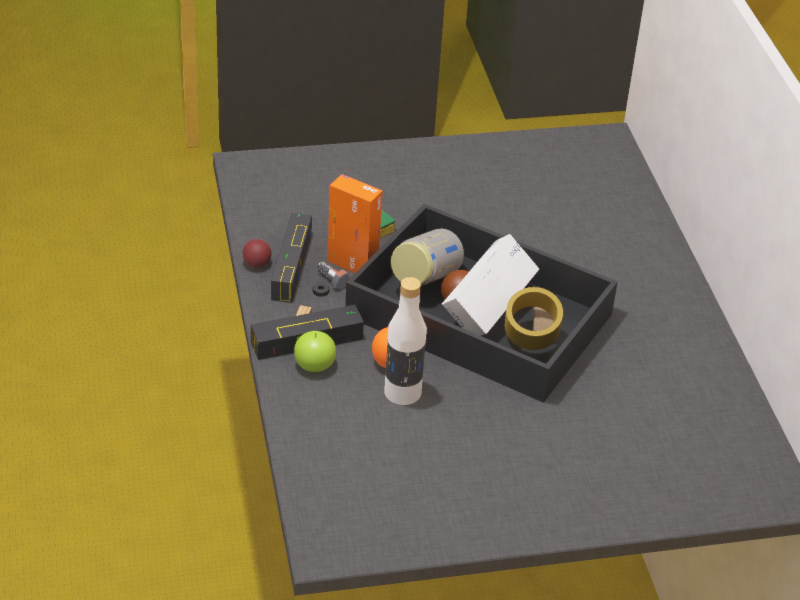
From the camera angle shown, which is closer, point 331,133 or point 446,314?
point 446,314

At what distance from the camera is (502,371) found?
8.974 ft

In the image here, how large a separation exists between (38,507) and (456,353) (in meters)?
1.17

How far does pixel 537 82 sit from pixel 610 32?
0.24m

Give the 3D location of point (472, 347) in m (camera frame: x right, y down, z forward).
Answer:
(0.118, 0.077, 2.741)

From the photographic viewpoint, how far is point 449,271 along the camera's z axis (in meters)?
2.90

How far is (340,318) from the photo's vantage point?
9.169 ft

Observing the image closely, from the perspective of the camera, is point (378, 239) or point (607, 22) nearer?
point (378, 239)

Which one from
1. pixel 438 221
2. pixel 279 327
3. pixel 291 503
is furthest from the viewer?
pixel 438 221

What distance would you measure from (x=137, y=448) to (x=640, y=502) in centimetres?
142.5

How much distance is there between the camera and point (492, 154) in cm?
323.6

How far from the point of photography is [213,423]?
3.71 m

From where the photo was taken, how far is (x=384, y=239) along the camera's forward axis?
9.918ft

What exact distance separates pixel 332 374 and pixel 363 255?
25.9 cm

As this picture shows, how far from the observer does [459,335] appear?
274.1 cm

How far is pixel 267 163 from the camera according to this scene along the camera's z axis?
3.18 meters

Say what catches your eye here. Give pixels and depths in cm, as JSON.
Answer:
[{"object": "bottle", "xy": [406, 347], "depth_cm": 262.4}]

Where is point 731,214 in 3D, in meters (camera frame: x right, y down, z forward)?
(0.560, -0.144, 2.841)
